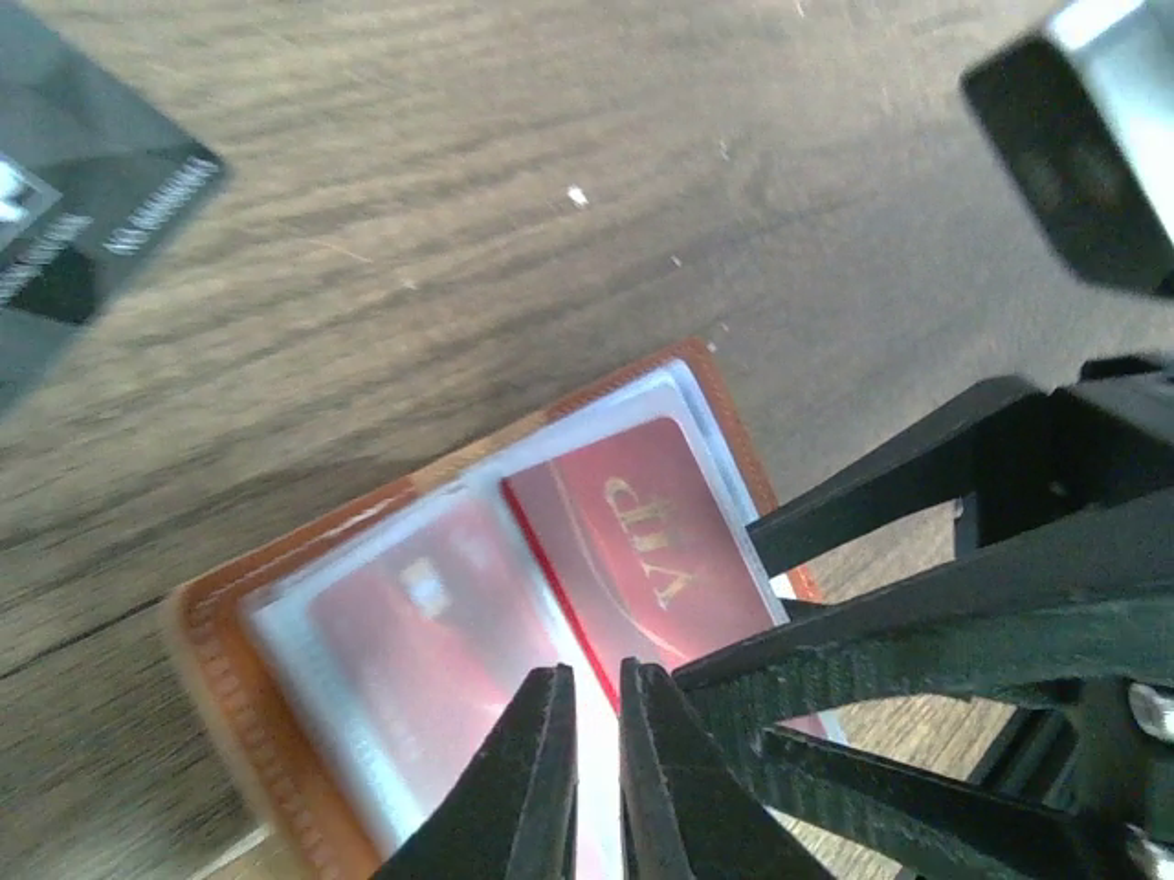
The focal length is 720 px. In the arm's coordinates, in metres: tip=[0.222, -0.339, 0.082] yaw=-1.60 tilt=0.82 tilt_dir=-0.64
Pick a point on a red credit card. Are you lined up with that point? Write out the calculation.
Red credit card: pixel (626, 527)
Going straight down, the gripper lands at: (464, 675)
Gap right in the picture ≈ 0.025 m
Gap up in the picture ≈ 0.028 m
Picture right, in the arm's axes = (cos(yaw), sin(yaw)) = (cos(-1.60), sin(-1.60)) = (-0.029, -1.000)
Picture up, in the arm's axes = (-sin(yaw), cos(yaw)) = (1.000, -0.029)
Move = gap right × picture right + gap up × picture up = 0.025 × (-0.029, -1.000) + 0.028 × (1.000, -0.029) = (0.027, -0.026) m
Goal = tip + move = (0.222, -0.339) + (0.027, -0.026) = (0.249, -0.365) m
Length of the move = √(0.027² + (-0.026)²) = 0.037 m
Lined up (within 0.02 m)? 0.037 ≥ 0.02, so no
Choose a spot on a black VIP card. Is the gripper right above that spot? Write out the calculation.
Black VIP card: pixel (103, 175)
Going straight down, the gripper lands at: (464, 675)
Gap right in the picture ≈ -0.069 m
Gap up in the picture ≈ 0.097 m
Picture right, in the arm's axes = (cos(yaw), sin(yaw)) = (cos(-1.60), sin(-1.60)) = (-0.029, -1.000)
Picture up, in the arm's axes = (-sin(yaw), cos(yaw)) = (1.000, -0.029)
Move = gap right × picture right + gap up × picture up = -0.069 × (-0.029, -1.000) + 0.097 × (1.000, -0.029) = (0.099, 0.066) m
Goal = tip + move = (0.222, -0.339) + (0.099, 0.066) = (0.321, -0.273) m
Length of the move = √(0.099² + 0.066²) = 0.119 m
Lined up (within 0.02 m)? 0.119 ≥ 0.02, so no
